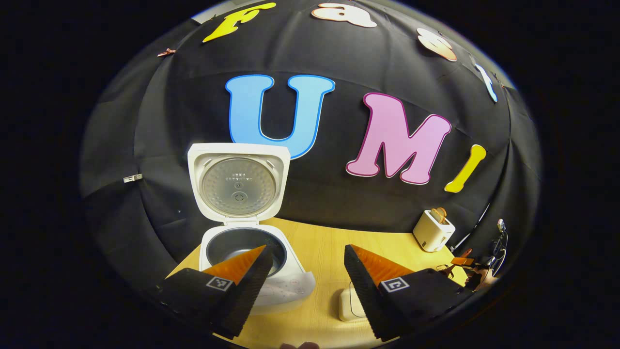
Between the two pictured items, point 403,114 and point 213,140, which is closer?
point 403,114

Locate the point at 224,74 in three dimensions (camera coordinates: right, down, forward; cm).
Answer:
(-27.9, -38.6, 34.3)

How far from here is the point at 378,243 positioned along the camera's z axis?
24.39 inches

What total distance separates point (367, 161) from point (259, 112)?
0.38 meters

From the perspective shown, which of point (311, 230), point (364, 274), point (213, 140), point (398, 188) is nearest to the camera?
point (364, 274)

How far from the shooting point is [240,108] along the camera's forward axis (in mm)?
403

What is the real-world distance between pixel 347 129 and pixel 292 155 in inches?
7.44

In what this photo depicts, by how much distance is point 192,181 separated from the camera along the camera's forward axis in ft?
0.94

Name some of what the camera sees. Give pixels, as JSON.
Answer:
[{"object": "rice cooker", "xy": [284, 285]}]

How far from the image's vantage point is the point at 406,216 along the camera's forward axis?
608 mm

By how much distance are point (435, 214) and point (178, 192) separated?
4.032ft

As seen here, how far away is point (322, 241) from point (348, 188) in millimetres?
277

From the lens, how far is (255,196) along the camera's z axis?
0.40 meters

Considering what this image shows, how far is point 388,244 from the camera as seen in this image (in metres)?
0.62

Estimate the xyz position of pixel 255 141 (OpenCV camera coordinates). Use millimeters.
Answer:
(-173, -129, 458)

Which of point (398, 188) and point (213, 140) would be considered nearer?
point (213, 140)

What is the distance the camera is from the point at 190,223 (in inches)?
24.19

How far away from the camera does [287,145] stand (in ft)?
1.50
